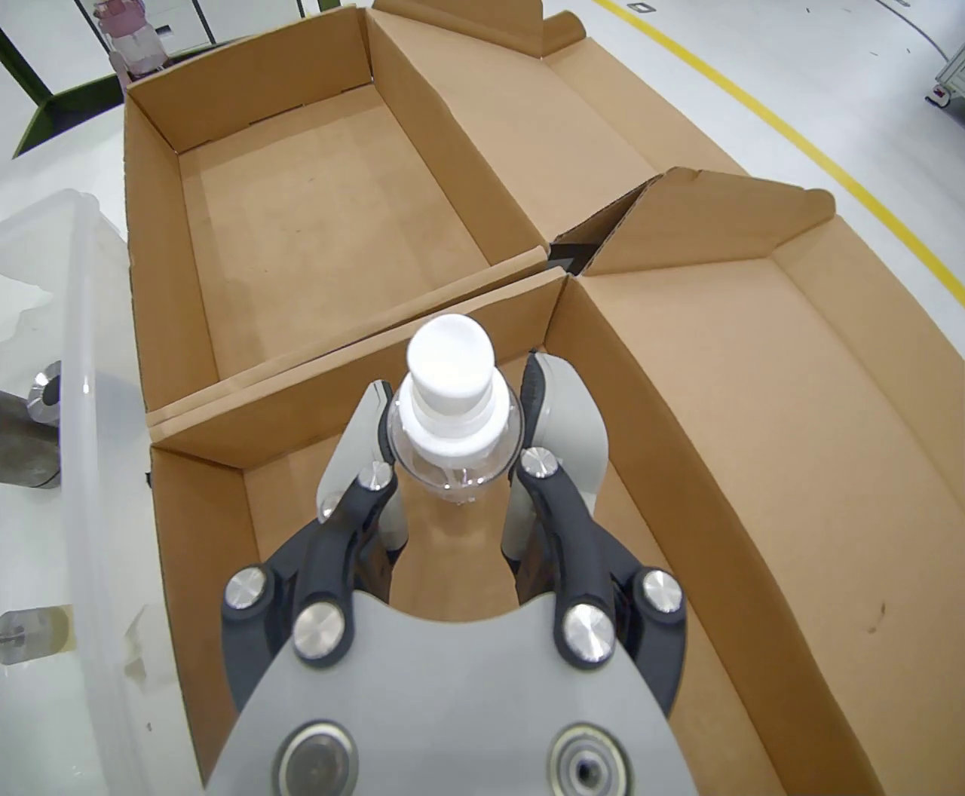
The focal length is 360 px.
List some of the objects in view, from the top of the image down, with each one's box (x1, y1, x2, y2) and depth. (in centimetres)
open cardboard box: [125, 0, 740, 425], 29.7 cm
pink transparent bottle: [94, 0, 168, 78], 50.1 cm
open cardboard box: [153, 170, 965, 793], 16.9 cm

